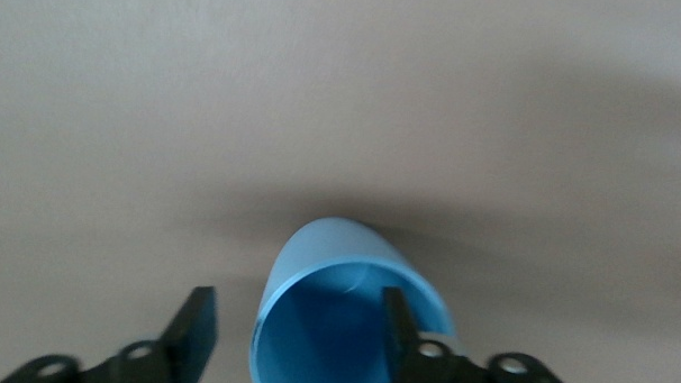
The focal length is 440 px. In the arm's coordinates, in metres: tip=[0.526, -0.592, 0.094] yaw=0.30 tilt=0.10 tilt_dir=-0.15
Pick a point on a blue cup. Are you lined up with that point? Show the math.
Blue cup: pixel (317, 340)
Spot straight below the gripper: (294, 235)
Error right in the image: about 0.010 m
Error up in the image: about -0.047 m
Image right, in the arm's axes = (cos(yaw), sin(yaw)) = (cos(0.30), sin(0.30)) = (0.955, 0.296)
Image up, in the arm's axes = (-sin(yaw), cos(yaw)) = (-0.296, 0.955)
Move = error right * image right + error up * image up = 0.010 * (0.955, 0.296) + (-0.047) * (-0.296, 0.955) = (0.023, -0.042) m
Goal = tip + move = (0.526, -0.592) + (0.023, -0.042) = (0.549, -0.634) m
Distance to move = sqrt(0.023^2 + (-0.042)^2) = 0.048 m
Lined up (within 0.02 m)? 0.048 >= 0.02, so no
